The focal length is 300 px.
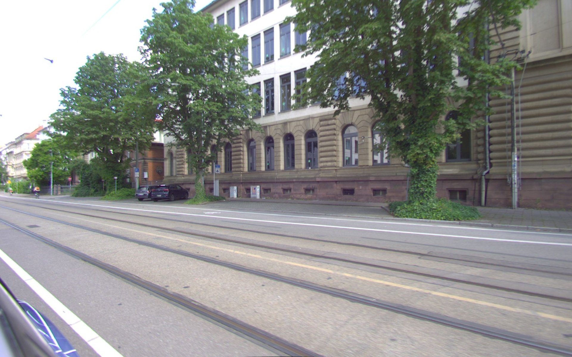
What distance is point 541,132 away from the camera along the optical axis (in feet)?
46.1

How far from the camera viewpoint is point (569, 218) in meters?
10.7

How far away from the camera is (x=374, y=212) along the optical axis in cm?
1462

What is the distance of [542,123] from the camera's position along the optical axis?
1404 cm

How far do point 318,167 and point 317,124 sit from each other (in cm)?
315

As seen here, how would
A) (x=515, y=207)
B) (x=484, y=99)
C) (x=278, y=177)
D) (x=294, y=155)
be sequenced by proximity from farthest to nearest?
(x=294, y=155)
(x=278, y=177)
(x=515, y=207)
(x=484, y=99)

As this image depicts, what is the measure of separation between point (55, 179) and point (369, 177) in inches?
2119

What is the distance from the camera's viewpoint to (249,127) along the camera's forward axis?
23.3 m

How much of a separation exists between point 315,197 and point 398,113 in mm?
10584

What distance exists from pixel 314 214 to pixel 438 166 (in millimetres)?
5793

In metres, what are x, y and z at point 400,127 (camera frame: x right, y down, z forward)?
(5.44, -2.21, 13.55)

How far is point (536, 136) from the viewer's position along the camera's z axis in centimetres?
1415

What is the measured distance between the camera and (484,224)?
33.2ft

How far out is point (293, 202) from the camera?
2108cm

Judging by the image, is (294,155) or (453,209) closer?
(453,209)

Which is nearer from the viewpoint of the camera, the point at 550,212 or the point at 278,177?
the point at 550,212

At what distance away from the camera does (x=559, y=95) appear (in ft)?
45.0

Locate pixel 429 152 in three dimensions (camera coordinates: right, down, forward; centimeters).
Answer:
(588, -97, 1181)

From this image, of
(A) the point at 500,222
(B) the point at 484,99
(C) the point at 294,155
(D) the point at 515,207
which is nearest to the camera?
(A) the point at 500,222

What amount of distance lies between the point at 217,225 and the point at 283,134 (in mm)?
15098

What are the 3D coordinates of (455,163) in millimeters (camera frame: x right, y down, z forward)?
(9731, -784, 16642)

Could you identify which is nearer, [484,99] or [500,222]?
[500,222]

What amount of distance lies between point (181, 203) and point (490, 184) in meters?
21.3
